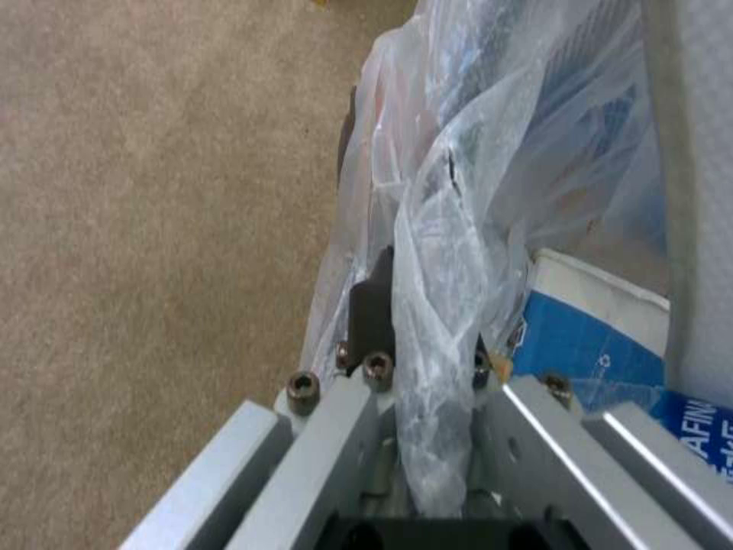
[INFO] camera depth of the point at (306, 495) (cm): 6.5
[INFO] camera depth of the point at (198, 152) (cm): 48.1
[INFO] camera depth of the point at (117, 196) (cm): 43.3
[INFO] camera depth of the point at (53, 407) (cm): 34.0
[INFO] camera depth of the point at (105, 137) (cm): 46.0
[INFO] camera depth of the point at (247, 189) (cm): 47.5
